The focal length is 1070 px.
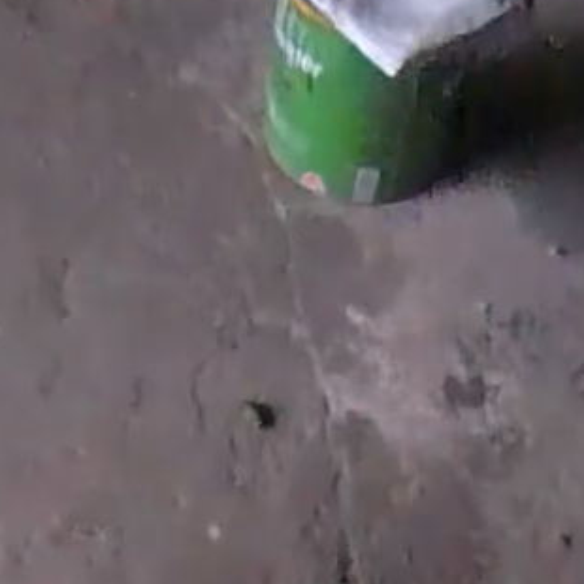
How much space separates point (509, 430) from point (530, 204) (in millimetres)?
209

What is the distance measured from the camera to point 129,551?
743mm

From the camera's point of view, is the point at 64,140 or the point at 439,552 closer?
the point at 439,552

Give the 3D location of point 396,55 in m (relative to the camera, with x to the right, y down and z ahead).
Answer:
(0.072, -0.163, 0.730)

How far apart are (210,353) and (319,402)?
0.300 ft

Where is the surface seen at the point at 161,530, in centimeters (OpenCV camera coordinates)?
(-8.9, 16.3, 75.0)

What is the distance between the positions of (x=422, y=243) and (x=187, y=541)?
1.033ft

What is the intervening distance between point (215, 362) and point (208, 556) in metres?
0.146

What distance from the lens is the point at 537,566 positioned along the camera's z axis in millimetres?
740

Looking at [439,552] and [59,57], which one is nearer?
[439,552]

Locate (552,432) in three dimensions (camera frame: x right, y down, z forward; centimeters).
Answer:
(19.4, 10.4, 79.4)

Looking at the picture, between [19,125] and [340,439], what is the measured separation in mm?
410

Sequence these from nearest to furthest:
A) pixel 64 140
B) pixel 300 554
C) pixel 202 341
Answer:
pixel 300 554 < pixel 202 341 < pixel 64 140

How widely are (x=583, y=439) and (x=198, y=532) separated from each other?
0.287 m

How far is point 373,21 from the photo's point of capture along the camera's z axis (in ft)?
2.409

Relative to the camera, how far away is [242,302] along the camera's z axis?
83.7 centimetres

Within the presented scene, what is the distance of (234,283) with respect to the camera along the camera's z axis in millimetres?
844

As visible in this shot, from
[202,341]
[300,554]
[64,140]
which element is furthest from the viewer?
[64,140]

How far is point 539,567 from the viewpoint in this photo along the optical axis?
73.9 cm

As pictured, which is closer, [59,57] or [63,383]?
[63,383]

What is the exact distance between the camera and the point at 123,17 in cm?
103.9

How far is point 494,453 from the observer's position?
787 millimetres

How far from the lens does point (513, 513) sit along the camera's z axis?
76.1 centimetres
